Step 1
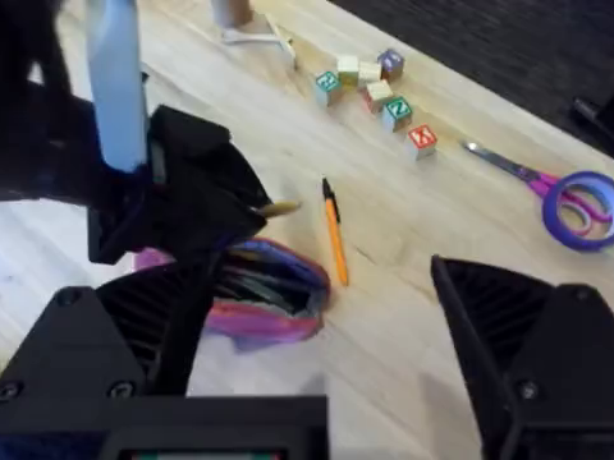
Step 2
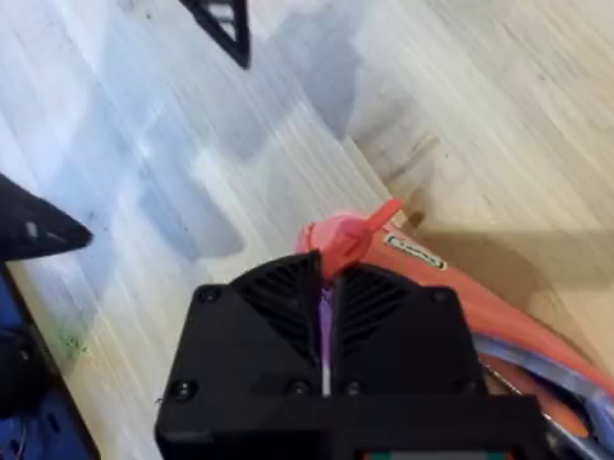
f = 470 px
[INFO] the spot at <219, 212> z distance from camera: 34.1 cm.
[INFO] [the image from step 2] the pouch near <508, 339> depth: 20.1 cm.
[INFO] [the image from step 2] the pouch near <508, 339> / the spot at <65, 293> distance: 32.7 cm.
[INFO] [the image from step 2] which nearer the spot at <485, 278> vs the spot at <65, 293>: The spot at <485, 278>.
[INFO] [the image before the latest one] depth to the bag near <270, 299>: 52.3 cm.
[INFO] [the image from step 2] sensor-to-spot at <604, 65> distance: 27.6 cm.
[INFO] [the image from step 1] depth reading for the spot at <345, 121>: 65.5 cm.
